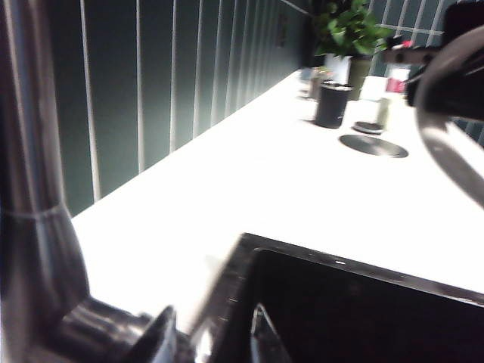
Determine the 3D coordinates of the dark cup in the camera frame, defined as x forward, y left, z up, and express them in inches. (34.5, -8.5, 7.7)
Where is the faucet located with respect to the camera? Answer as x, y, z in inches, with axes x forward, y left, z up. (5.4, 3.4, -0.1)
